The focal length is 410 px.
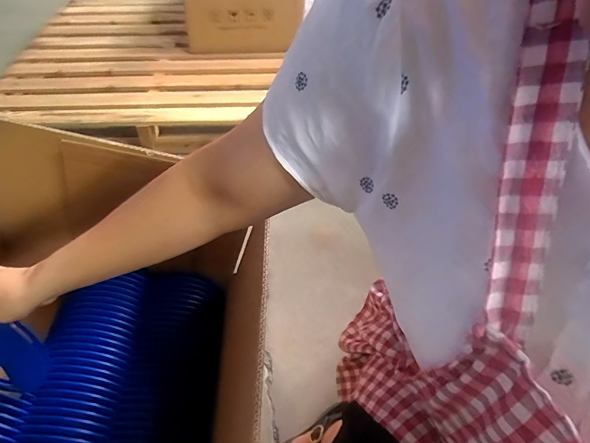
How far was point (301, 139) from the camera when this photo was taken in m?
0.283

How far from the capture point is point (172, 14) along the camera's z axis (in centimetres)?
161.8

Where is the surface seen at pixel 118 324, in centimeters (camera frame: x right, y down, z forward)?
(-27.7, 16.2, 60.9)

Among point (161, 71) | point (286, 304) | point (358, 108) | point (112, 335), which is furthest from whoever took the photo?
point (161, 71)

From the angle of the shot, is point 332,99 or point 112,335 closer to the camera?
point 332,99

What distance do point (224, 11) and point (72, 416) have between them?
1281mm

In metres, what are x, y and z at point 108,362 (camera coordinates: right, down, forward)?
(-0.279, 0.210, 0.573)

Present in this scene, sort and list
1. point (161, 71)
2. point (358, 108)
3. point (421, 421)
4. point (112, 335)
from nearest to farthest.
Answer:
point (358, 108), point (421, 421), point (112, 335), point (161, 71)

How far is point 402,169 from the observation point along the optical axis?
0.257 meters

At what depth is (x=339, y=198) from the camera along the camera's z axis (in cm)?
30.8

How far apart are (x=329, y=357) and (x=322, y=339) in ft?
0.122

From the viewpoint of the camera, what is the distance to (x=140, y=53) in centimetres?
143.1

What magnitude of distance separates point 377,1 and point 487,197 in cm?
11.1

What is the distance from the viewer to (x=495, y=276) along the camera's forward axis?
0.213 meters

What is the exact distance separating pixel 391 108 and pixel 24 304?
1.325 feet

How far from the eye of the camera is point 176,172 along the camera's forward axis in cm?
37.7

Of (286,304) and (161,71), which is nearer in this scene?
(286,304)

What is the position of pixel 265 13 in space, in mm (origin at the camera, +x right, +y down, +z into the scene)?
(-105, -691, 1385)

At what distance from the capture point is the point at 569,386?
223mm

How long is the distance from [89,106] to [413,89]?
1228 mm

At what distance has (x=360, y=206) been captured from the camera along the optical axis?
0.979ft

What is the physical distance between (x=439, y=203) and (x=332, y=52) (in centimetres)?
10.7

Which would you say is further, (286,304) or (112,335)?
(286,304)
